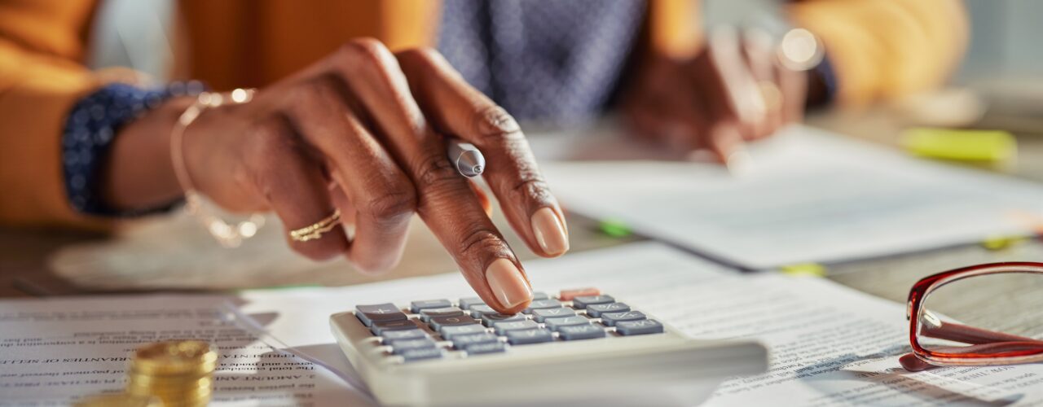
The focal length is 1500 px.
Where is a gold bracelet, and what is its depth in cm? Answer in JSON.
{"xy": [185, 180], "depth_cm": 61.4}
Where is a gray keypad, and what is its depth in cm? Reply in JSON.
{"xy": [496, 327], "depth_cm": 43.6}
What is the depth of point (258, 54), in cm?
91.3
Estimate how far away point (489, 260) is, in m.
0.462
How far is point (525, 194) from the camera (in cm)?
48.4
